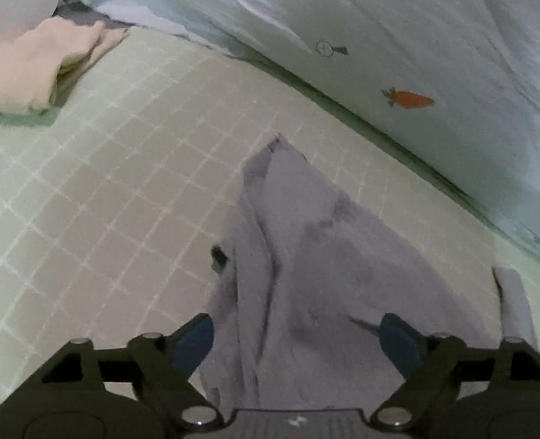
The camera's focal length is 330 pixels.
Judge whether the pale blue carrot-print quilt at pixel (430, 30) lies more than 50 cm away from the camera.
no
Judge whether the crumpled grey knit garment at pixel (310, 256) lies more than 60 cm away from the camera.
no
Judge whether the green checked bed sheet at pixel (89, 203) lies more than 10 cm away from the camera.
yes
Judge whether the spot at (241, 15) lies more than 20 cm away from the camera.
yes
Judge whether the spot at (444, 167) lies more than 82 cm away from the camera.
no
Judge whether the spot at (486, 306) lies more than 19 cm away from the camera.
yes
